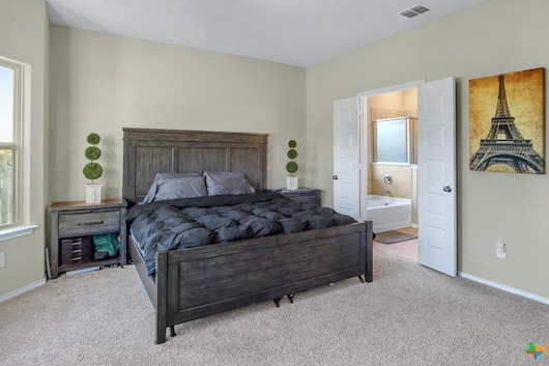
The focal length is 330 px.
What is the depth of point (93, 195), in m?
3.617
